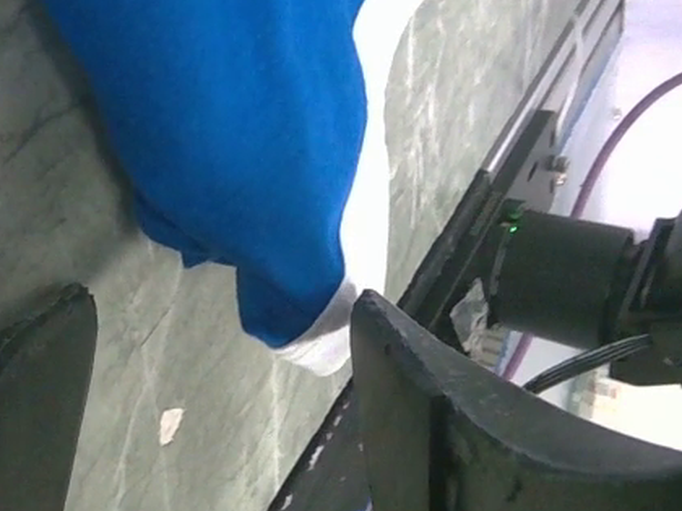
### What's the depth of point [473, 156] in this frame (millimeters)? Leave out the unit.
344

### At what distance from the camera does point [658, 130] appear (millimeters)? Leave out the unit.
608

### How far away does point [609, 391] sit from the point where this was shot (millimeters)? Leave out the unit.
850

